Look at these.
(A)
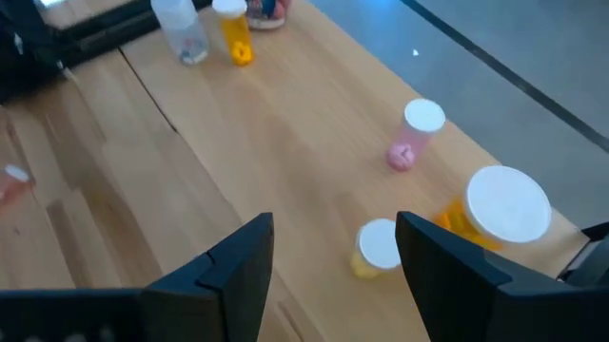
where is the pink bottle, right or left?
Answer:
right
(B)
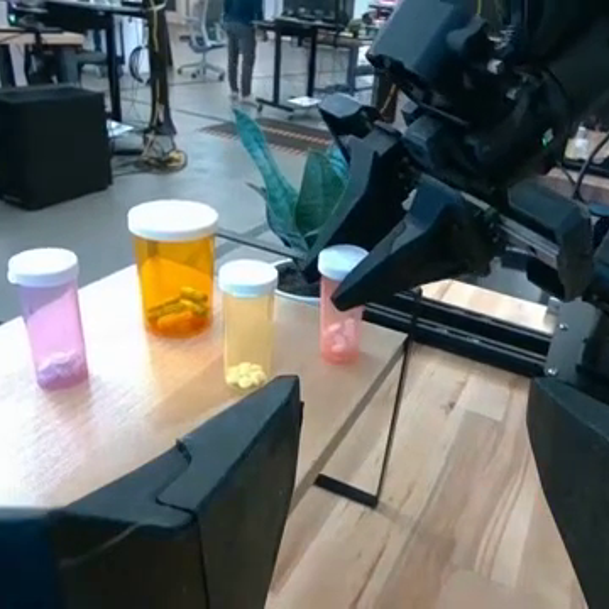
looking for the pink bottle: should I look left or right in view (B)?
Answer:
left
